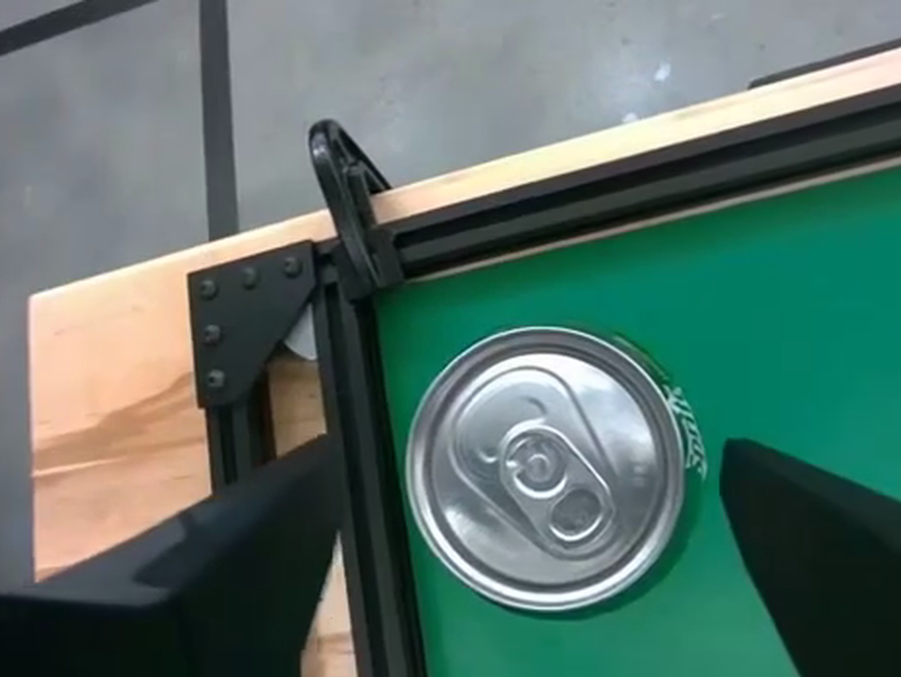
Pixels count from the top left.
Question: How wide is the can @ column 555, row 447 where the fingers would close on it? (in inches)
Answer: That'd be about 2.1 inches.

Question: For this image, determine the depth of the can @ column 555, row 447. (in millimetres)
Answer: About 117 millimetres.

